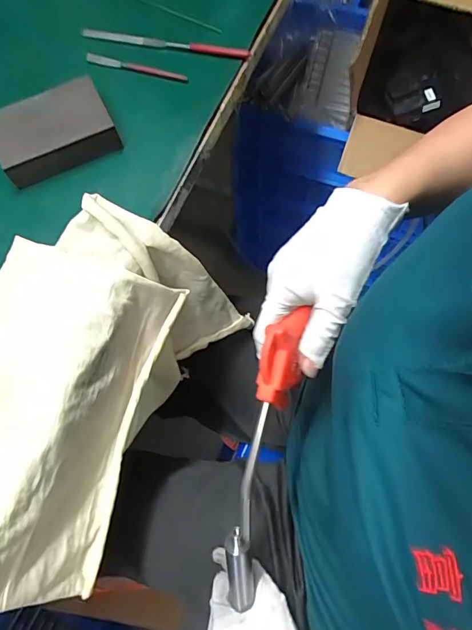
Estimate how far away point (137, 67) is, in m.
0.412
